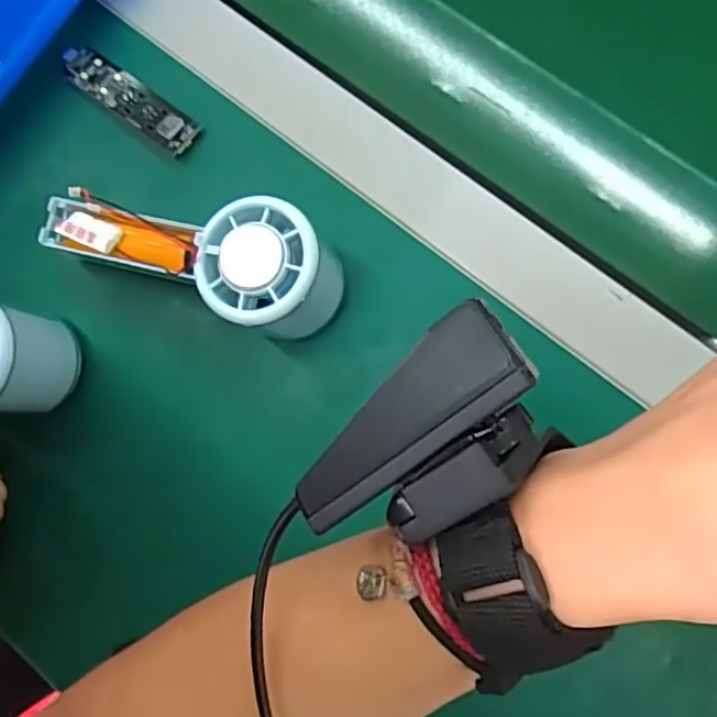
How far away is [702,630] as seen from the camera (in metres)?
0.321

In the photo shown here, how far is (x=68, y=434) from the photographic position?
37.4cm

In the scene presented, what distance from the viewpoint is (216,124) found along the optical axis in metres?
0.377

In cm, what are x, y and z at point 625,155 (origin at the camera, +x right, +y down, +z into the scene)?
(40.5, -30.8, 103.1)

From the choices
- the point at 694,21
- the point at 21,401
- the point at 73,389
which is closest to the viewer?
the point at 21,401

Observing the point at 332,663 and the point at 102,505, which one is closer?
the point at 332,663

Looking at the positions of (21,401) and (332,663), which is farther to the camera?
(21,401)

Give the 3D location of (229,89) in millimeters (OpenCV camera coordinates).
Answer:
(-72, -149, 376)

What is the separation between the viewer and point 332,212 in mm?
361

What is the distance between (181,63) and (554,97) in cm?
79.0

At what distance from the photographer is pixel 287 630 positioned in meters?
0.210

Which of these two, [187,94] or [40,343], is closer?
[40,343]

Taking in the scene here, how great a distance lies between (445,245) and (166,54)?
19.3cm

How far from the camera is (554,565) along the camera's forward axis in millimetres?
158

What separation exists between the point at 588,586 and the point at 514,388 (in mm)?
48

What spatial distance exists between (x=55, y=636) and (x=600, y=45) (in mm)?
1006

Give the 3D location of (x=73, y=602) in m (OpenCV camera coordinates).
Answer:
(-0.156, 0.133, 0.371)

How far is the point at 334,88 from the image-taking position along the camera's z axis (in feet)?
1.194

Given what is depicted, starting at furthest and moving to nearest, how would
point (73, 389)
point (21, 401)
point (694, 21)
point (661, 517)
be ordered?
point (694, 21) → point (73, 389) → point (21, 401) → point (661, 517)

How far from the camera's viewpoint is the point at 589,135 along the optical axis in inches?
39.67

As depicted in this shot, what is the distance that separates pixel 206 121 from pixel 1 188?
11.9 centimetres

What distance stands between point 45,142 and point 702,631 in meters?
0.422

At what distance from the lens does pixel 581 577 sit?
0.155 meters
